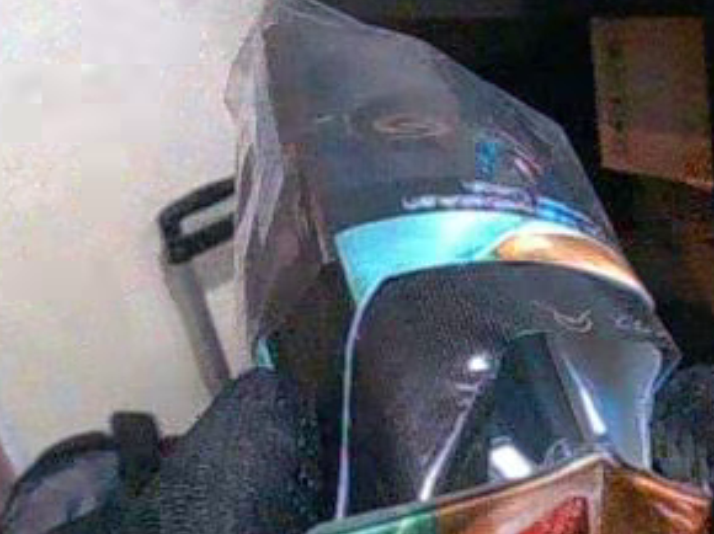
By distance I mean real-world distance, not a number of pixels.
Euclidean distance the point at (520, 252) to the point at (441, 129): 1 inch
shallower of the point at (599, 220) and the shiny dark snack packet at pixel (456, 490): the shiny dark snack packet at pixel (456, 490)
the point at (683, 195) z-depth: 39 inches
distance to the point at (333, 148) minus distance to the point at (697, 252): -35 inches
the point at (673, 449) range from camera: 3 inches
